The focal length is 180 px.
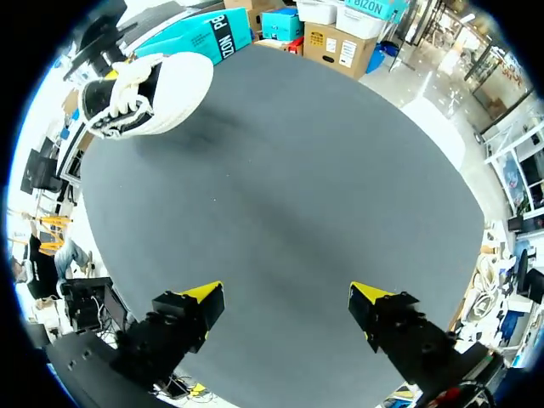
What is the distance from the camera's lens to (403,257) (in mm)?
235

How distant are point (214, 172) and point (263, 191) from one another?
87 mm

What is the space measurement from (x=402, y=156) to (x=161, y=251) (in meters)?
0.456

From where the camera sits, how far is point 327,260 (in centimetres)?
23.7

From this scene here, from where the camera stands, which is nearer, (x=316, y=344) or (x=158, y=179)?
(x=316, y=344)

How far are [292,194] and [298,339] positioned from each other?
8.49 inches

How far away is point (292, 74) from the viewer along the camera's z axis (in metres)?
0.308

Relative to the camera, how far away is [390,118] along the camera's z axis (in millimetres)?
284

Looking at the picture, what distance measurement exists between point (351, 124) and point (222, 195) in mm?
256

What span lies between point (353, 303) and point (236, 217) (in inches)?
7.74

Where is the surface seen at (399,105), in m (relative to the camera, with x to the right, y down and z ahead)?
(1.104, -1.055, 1.195)

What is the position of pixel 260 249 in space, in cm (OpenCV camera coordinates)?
(-3.1, 4.6, 24.1)

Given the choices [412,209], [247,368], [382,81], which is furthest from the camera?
[382,81]

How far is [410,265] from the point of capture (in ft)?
0.763

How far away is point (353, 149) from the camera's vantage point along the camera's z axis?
0.880 ft

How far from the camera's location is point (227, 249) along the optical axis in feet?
0.791

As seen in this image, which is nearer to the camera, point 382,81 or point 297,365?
point 297,365

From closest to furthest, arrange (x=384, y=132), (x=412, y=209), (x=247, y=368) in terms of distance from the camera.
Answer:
(x=247, y=368) < (x=412, y=209) < (x=384, y=132)

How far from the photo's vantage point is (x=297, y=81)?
302mm

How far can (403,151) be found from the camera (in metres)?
0.269

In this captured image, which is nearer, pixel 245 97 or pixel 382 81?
pixel 245 97

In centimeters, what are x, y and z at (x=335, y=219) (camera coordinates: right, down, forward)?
(7.4, 0.5, 24.7)

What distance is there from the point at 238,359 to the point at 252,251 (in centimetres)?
18.2
